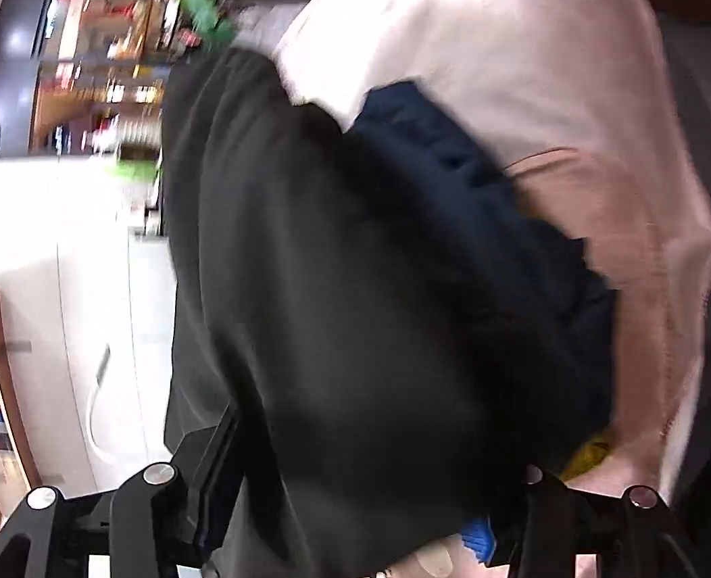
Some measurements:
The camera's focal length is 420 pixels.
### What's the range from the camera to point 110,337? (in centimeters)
150.1

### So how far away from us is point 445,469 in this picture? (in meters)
0.082

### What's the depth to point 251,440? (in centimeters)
10.3

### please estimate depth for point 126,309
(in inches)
59.6

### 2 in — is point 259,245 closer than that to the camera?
No.

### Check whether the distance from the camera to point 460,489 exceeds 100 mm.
No.

